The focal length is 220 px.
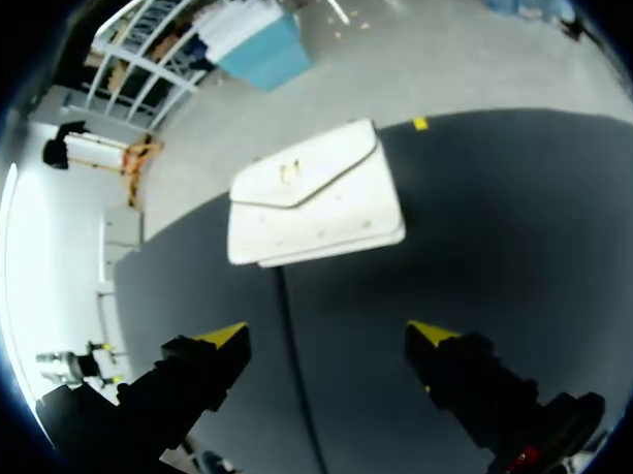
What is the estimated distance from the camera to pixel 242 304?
0.319m

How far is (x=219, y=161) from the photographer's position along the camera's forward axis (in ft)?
5.180

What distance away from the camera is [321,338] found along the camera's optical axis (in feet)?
0.842

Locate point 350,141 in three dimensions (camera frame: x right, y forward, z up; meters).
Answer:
(0.033, 0.202, 0.094)

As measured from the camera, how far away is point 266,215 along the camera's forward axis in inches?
9.23

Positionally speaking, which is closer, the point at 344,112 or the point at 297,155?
the point at 297,155

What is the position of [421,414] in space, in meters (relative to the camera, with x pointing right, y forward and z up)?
(0.130, 0.185, -0.224)

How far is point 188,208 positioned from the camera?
1.722 metres

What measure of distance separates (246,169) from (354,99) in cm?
117.3

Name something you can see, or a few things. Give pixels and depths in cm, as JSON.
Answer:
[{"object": "bag", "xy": [313, 207], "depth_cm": 21.0}]

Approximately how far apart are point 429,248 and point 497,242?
0.082 meters

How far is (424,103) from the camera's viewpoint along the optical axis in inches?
37.08

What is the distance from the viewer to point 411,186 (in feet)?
0.748

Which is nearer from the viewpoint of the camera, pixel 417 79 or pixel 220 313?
pixel 220 313

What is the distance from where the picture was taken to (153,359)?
1.653 feet

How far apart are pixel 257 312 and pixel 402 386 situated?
0.225m

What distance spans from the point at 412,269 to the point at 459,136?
171 mm

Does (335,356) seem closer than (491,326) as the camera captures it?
No
